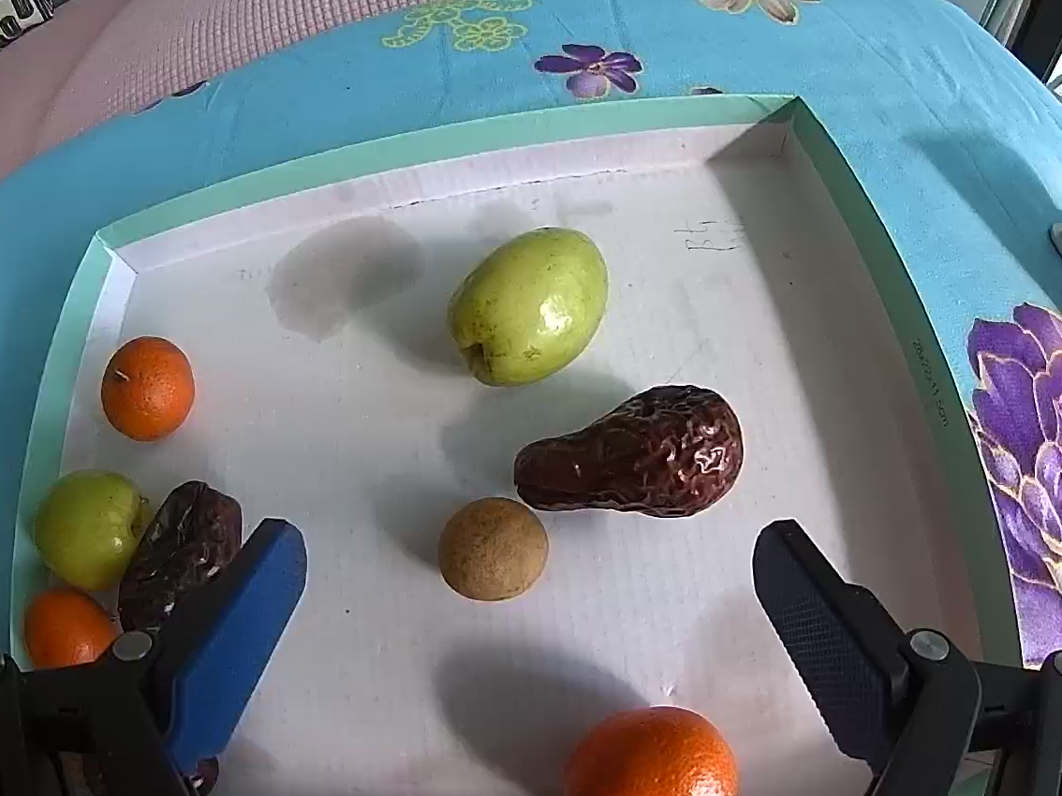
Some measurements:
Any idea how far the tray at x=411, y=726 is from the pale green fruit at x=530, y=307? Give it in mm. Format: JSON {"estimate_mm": 116}
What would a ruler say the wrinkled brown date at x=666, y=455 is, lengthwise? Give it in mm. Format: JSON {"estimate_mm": 55}
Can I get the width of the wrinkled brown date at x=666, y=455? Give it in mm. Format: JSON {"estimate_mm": 27}
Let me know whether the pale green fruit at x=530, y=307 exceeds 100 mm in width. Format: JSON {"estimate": false}
